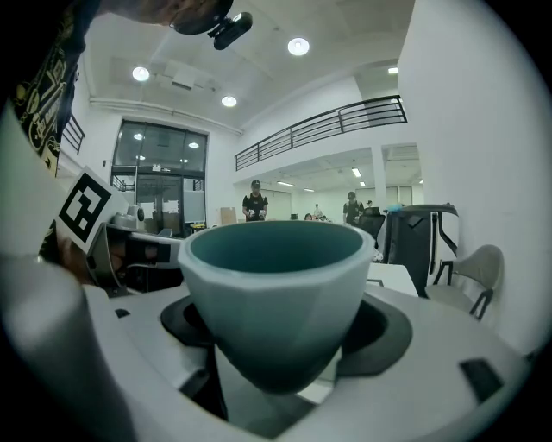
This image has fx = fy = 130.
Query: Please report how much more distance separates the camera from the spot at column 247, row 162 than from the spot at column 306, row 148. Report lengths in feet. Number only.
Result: 6.4
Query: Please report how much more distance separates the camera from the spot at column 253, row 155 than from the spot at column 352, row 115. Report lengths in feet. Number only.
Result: 8.4
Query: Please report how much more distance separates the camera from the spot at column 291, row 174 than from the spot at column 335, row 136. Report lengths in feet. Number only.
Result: 7.2
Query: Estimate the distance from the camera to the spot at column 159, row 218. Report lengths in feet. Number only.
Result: 12.8
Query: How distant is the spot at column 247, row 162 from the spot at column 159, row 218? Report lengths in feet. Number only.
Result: 13.7
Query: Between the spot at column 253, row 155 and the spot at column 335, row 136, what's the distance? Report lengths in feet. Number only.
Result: 11.1
